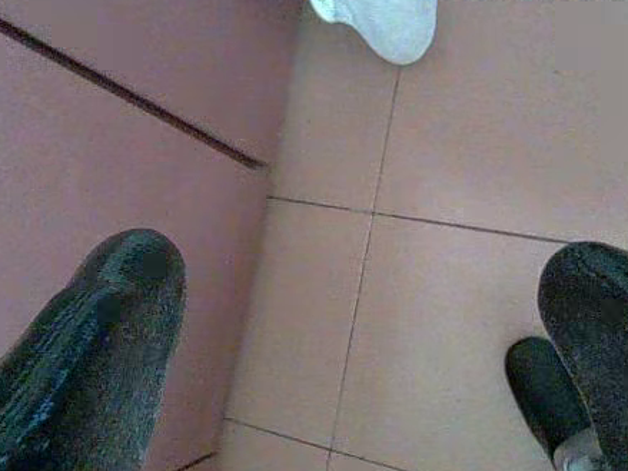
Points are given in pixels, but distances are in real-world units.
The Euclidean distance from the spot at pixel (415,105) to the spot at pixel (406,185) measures 9.8 centimetres.
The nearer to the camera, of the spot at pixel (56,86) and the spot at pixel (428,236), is the spot at pixel (56,86).
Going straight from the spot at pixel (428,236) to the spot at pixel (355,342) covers 15.8 centimetres.
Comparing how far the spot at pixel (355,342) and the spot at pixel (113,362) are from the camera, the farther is the spot at pixel (355,342).
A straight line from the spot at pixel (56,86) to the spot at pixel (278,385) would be 48.4 centimetres long.
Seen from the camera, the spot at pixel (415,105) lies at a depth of 70.7 centimetres.
